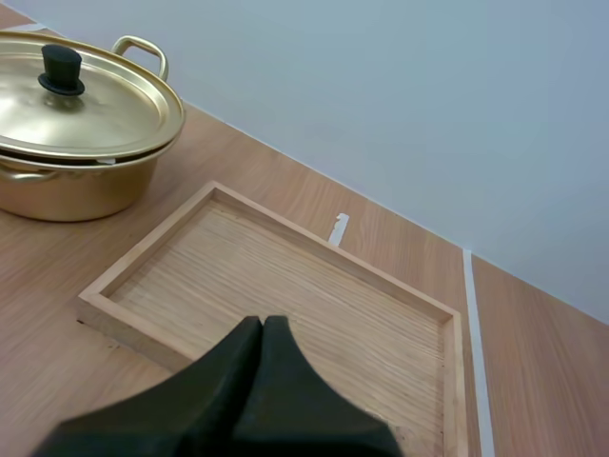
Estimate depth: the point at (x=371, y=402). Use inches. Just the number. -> 10.1
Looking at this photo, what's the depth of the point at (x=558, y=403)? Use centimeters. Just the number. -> 33.7
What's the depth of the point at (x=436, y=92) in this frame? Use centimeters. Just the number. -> 38.4
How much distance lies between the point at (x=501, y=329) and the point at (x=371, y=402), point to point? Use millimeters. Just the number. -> 204
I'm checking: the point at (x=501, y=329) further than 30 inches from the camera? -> No.
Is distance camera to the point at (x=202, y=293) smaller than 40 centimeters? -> Yes.
